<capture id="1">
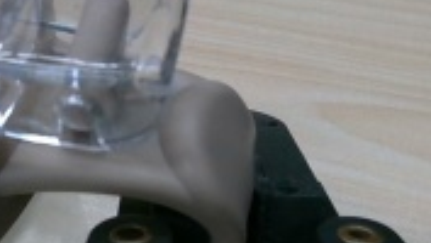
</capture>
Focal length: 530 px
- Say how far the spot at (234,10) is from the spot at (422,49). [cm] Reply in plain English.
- I get 7.3 centimetres.
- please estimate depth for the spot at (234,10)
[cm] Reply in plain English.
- Estimated at 20.8 centimetres.
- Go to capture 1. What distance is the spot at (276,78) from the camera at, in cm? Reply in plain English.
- It's about 18.9 centimetres away.
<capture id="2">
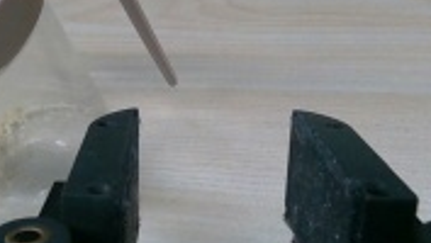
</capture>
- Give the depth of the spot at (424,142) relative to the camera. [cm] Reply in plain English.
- Its depth is about 19.6 centimetres.
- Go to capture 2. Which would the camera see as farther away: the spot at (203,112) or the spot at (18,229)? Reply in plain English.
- The spot at (203,112) is more distant.
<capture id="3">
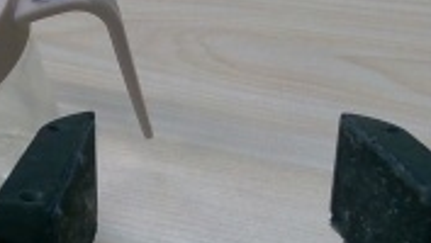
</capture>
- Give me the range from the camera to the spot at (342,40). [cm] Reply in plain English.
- It's roughly 26.7 centimetres from the lens.
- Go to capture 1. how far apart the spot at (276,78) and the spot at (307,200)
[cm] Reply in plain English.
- Straight line: 11.8 centimetres.
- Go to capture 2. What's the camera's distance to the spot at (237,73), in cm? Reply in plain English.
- Somewhere near 23.8 centimetres.
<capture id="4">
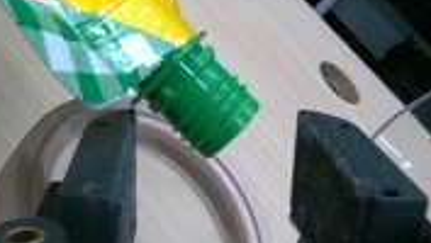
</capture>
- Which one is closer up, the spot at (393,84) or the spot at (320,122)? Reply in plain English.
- The spot at (320,122), I think.
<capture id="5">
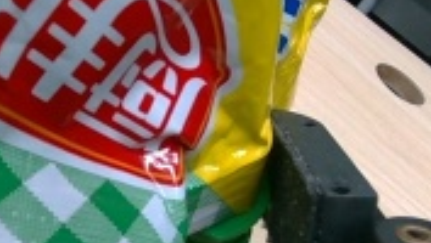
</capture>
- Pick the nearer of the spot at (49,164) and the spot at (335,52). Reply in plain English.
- Closer: the spot at (49,164)
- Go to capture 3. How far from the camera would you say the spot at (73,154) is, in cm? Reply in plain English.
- Around 8.6 centimetres.
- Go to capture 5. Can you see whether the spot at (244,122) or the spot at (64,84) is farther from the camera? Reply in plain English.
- The more distant is the spot at (244,122).
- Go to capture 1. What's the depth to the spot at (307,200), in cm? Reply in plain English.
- It's roughly 7.5 centimetres from the lens.
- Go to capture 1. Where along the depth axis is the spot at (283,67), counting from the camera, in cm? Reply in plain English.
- Around 19.3 centimetres.
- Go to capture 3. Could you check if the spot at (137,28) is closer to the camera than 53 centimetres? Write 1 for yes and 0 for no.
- 1
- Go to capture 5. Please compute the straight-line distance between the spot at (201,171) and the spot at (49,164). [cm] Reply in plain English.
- It comes to 3.0 centimetres.
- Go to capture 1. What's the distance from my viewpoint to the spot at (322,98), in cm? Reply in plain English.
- The spot at (322,98) sits about 18.7 centimetres away.
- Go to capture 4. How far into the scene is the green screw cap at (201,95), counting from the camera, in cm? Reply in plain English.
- Roughly 10.4 centimetres.
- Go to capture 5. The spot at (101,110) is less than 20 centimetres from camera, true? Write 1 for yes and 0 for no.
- 1
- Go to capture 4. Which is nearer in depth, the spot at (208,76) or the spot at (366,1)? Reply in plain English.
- The spot at (208,76) is nearer.
